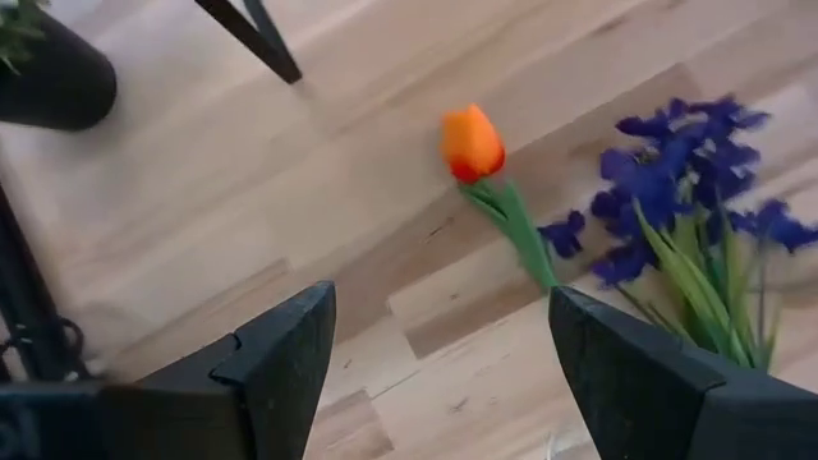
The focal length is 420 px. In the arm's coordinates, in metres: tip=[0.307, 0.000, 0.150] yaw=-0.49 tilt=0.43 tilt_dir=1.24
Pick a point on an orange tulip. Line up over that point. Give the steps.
Orange tulip: pixel (472, 141)
Spot straight below the gripper: (446, 281)
Gap right in the picture ≈ 0.015 m
Gap up in the picture ≈ 0.080 m
Picture right, in the arm's axes = (cos(yaw), sin(yaw)) = (cos(-0.49), sin(-0.49)) = (0.882, -0.471)
Picture up, in the arm's axes = (-sin(yaw), cos(yaw)) = (0.471, 0.882)
Move = gap right * picture right + gap up * picture up = 0.015 * (0.882, -0.471) + 0.080 * (0.471, 0.882) = (0.051, 0.063) m
Goal = tip + move = (0.307, 0.000) + (0.051, 0.063) = (0.358, 0.063) m
Distance to move = sqrt(0.051^2 + 0.063^2) = 0.081 m
Already lined up (within 0.02 m)? 0.081 >= 0.02, so no
